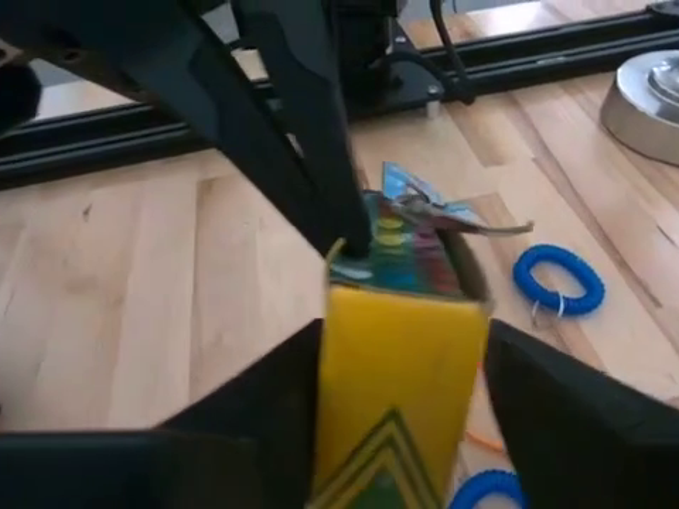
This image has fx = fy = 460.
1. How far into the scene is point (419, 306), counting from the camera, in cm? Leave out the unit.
7.7
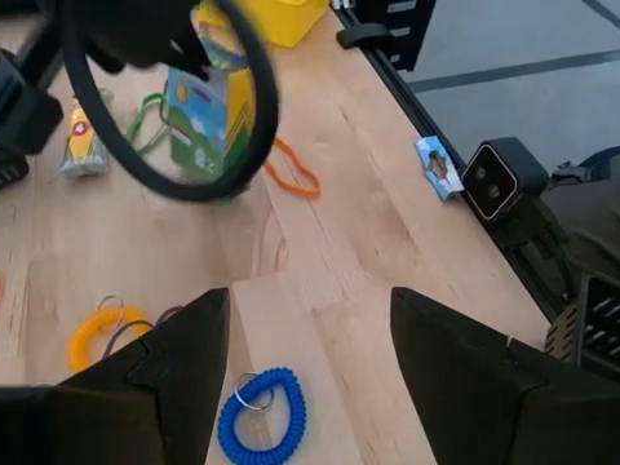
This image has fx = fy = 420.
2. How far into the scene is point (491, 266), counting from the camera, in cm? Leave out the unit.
31.0
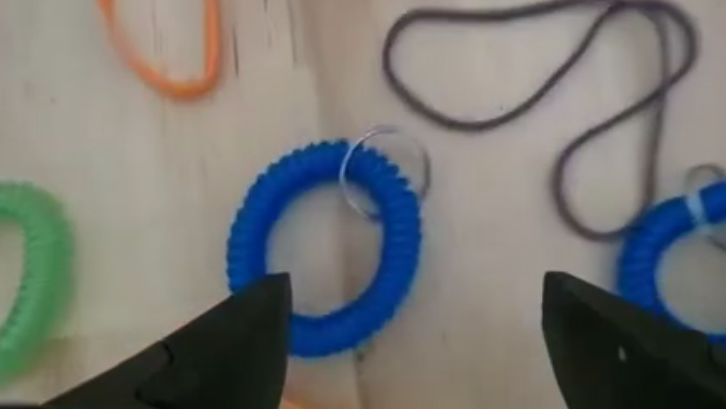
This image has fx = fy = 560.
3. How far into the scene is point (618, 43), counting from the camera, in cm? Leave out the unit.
15.8
